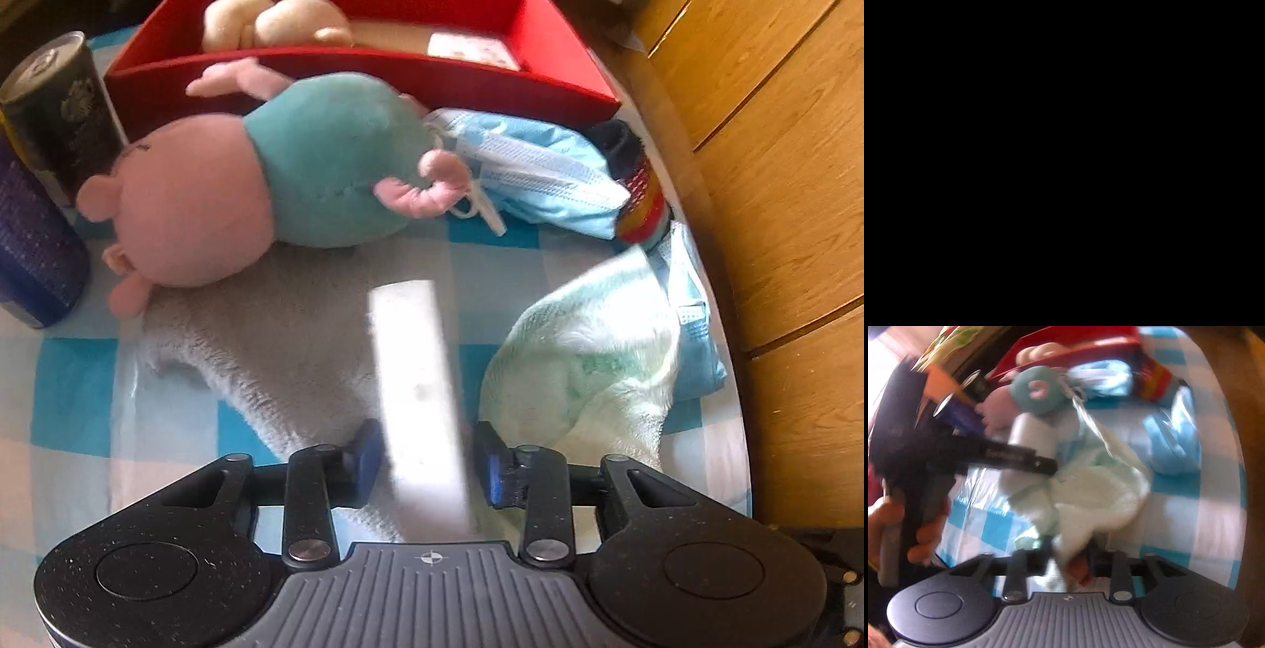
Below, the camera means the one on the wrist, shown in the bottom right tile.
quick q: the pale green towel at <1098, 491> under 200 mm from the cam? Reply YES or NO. YES
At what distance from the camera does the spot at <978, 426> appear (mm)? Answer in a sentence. The camera is separated from the spot at <978, 426> by 302 mm.
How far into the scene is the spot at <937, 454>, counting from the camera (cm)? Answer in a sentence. The camera is separated from the spot at <937, 454> by 9 cm.
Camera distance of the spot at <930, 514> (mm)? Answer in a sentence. The camera sees the spot at <930, 514> at a depth of 121 mm.
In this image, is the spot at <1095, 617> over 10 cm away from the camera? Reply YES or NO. NO
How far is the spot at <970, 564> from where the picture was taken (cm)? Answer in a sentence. The z-distance from the camera to the spot at <970, 564> is 7 cm.
